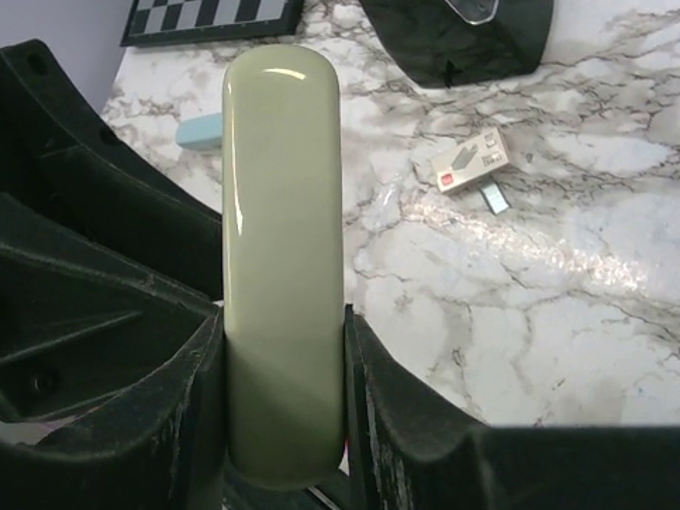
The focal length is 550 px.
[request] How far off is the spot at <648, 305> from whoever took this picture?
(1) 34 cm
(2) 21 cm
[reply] 1
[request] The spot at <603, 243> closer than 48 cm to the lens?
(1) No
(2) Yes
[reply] 2
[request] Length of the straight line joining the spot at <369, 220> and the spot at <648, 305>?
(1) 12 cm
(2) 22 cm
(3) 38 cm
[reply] 2
